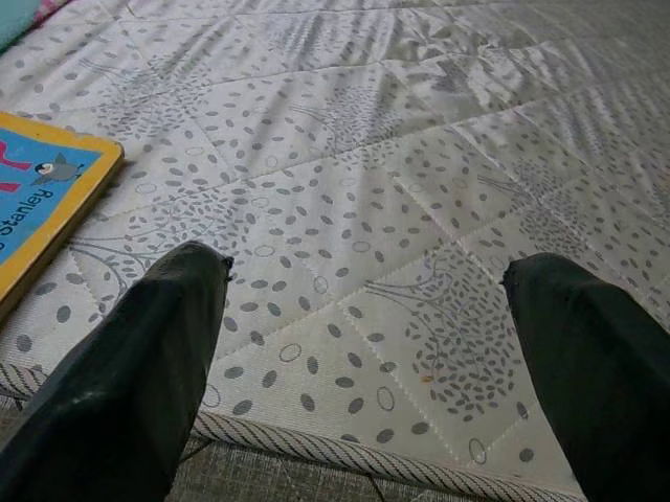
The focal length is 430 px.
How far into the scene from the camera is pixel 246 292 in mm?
210

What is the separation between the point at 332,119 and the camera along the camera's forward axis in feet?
1.046

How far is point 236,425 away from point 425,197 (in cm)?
18.9

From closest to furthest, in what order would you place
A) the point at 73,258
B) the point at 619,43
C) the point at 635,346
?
1. the point at 635,346
2. the point at 73,258
3. the point at 619,43

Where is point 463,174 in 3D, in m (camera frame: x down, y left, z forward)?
(-0.054, -0.095, 0.318)

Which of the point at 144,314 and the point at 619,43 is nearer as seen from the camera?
the point at 144,314

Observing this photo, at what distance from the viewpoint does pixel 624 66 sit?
57.0 cm

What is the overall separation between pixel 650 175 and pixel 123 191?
0.440 metres

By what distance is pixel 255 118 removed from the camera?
0.296 metres

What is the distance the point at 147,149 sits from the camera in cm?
25.4

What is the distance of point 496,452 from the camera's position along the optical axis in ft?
0.629

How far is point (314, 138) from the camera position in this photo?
0.982ft

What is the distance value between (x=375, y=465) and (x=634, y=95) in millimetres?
552

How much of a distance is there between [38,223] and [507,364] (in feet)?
0.783

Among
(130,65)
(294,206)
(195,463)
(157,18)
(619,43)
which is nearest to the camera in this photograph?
(195,463)

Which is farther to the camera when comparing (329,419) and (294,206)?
(294,206)

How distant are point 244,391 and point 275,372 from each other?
1.6cm

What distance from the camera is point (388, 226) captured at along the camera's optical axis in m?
0.264

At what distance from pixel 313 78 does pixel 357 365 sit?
9.57 inches

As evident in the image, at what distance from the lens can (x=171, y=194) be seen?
237mm

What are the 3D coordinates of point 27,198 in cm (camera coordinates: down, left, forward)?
(-2.3, 14.7, 20.3)

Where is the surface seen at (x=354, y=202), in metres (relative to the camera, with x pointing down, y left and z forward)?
(-0.028, -0.012, 0.270)

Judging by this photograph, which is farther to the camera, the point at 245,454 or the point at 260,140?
the point at 260,140
